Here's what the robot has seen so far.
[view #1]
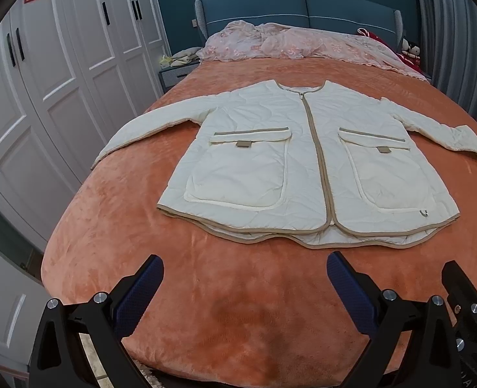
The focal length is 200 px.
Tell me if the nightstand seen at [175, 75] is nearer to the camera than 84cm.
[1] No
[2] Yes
[1] No
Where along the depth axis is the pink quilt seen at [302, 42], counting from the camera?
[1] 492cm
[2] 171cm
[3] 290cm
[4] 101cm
[4] 101cm
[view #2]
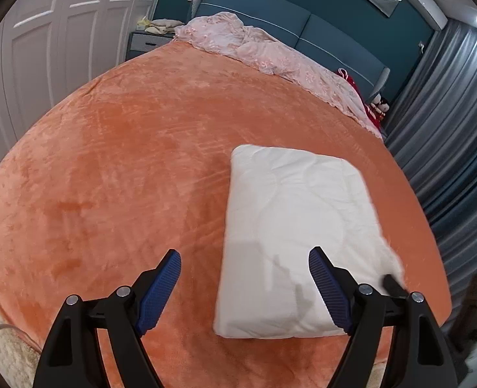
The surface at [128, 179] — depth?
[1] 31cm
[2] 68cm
[1] 31cm
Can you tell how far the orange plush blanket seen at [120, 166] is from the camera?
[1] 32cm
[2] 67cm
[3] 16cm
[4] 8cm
[1] 32cm
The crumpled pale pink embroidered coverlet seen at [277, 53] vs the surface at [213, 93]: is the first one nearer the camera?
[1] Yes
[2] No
[2] No
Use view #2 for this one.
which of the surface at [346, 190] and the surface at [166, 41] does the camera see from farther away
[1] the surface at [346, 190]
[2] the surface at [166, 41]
[2] the surface at [166, 41]
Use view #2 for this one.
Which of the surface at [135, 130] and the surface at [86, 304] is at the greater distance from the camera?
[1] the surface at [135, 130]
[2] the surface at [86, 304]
[1] the surface at [135, 130]
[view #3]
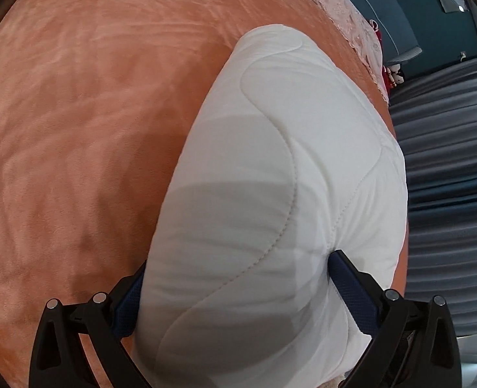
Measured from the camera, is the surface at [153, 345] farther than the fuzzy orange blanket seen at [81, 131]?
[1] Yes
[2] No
[2] No
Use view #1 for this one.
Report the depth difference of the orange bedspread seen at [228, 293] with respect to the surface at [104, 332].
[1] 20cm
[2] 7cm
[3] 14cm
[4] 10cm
[1] 20cm
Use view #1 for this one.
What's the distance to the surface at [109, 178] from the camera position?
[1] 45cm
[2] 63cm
[1] 45cm
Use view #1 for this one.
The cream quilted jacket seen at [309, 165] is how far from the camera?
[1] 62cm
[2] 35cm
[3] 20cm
[2] 35cm
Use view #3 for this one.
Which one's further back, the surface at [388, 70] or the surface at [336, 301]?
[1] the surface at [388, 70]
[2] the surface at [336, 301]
[1] the surface at [388, 70]
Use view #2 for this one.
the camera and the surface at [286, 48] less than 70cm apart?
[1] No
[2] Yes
[1] No
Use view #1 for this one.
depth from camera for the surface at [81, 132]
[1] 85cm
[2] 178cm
[1] 85cm
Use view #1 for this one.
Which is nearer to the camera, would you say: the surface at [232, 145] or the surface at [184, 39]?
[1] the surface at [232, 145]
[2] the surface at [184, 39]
[1] the surface at [232, 145]
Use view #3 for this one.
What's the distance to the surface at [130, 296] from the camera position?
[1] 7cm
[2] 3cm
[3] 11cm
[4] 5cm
[1] 7cm
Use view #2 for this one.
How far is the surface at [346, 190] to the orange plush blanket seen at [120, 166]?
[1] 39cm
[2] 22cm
[1] 39cm
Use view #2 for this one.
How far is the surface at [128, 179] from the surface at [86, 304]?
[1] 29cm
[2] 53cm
[1] 29cm
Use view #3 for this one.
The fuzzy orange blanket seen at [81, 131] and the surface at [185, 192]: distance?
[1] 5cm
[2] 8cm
[2] 8cm
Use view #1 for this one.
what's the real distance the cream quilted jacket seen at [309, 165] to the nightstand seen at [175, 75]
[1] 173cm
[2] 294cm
[1] 173cm
